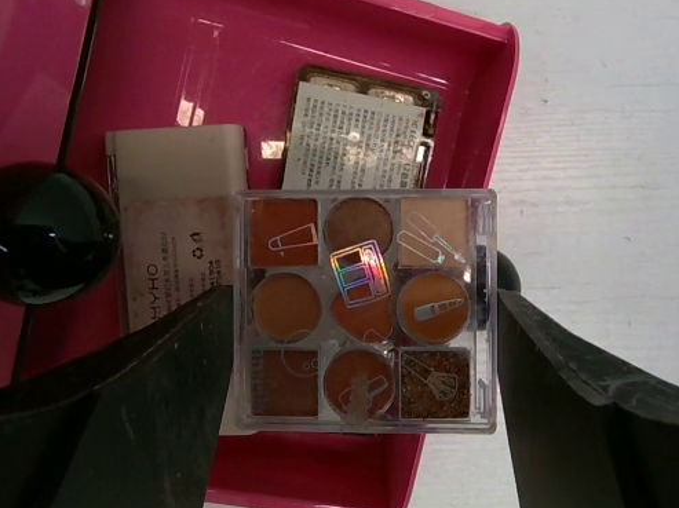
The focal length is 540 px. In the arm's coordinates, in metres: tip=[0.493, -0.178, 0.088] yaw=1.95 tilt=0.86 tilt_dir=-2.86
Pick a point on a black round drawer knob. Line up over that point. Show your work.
Black round drawer knob: at (30, 234)
Going straight down, the gripper lands at: (365, 301)
Offset right in the picture ≈ -0.068 m
Offset up in the picture ≈ 0.019 m
Picture right, in the arm's axes = (cos(yaw), sin(yaw)) = (cos(1.95), sin(1.95)) = (-0.370, 0.929)
Picture up, in the arm's axes = (-sin(yaw), cos(yaw)) = (-0.929, -0.370)
Move = offset right * picture right + offset up * picture up = -0.068 * (-0.370, 0.929) + 0.019 * (-0.929, -0.370) = (0.008, -0.070) m
Goal = tip + move = (0.493, -0.178) + (0.008, -0.070) = (0.501, -0.248) m
Distance to move = sqrt(0.008^2 + (-0.070)^2) = 0.070 m
Lined up to begin with (within 0.02 m)? 0.070 >= 0.02, so no
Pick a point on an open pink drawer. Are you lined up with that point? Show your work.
Open pink drawer: at (471, 99)
Going straight down, the gripper lands at: (365, 301)
Offset right in the picture ≈ 0.042 m
Offset up in the picture ≈ 0.066 m
Picture right, in the arm's axes = (cos(yaw), sin(yaw)) = (cos(1.95), sin(1.95)) = (-0.370, 0.929)
Picture up, in the arm's axes = (-sin(yaw), cos(yaw)) = (-0.929, -0.370)
Move = offset right * picture right + offset up * picture up = 0.042 * (-0.370, 0.929) + 0.066 * (-0.929, -0.370) = (-0.077, 0.015) m
Goal = tip + move = (0.493, -0.178) + (-0.077, 0.015) = (0.416, -0.163) m
Distance to move = sqrt((-0.077)^2 + 0.015^2) = 0.078 m
Lined up (within 0.02 m)? 0.078 >= 0.02, so no
